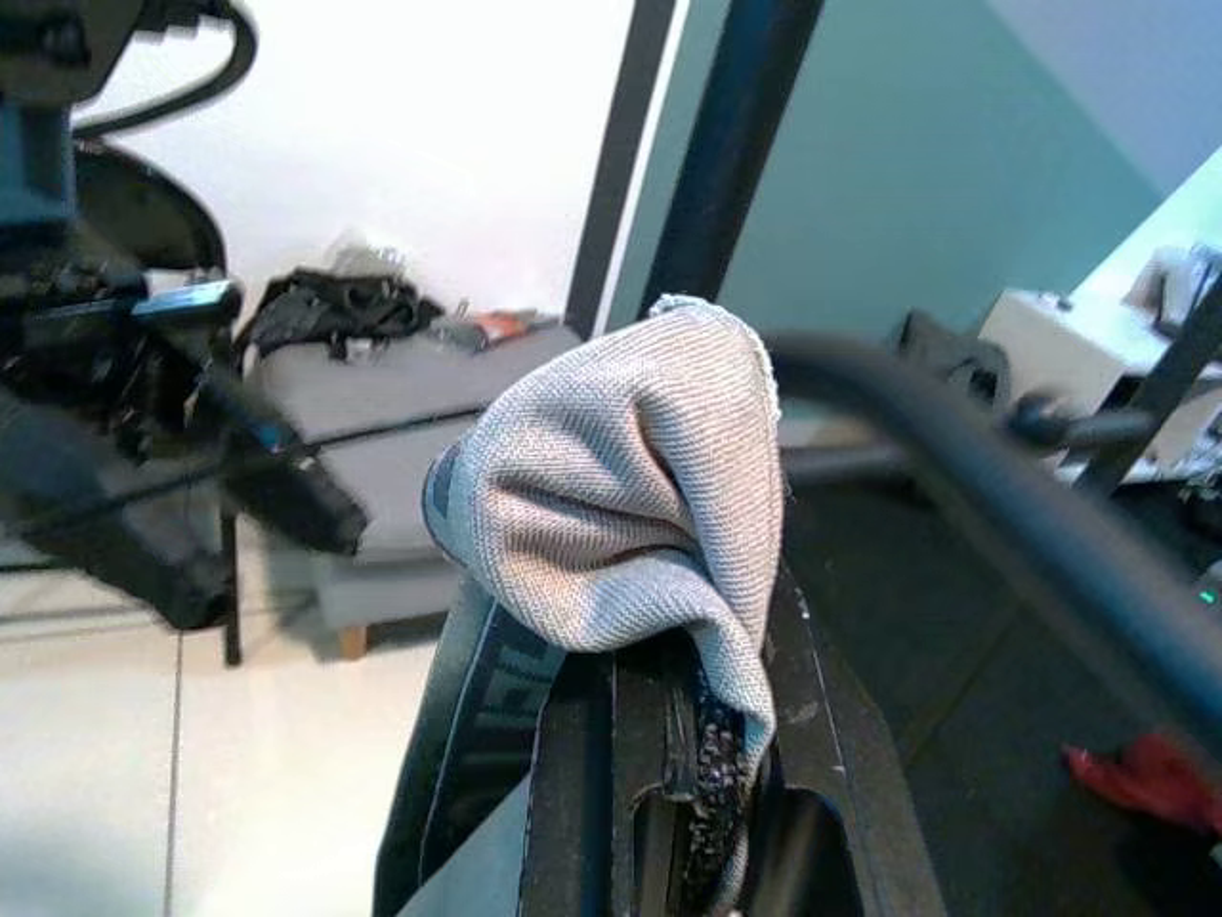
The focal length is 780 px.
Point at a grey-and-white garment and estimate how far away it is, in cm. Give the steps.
Pixel: (608, 501)
Endpoints: (574, 650), (765, 353)
Size in pixels = √((765 − 574)² + (650 − 353)²) = 353 px
Real size ≈ 3.4 cm
Depth = focal length × real size / size in pixels = 780 × 3.4 / 353 = 7.5 cm
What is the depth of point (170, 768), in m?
0.916
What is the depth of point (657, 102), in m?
1.213
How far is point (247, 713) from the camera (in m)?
0.986
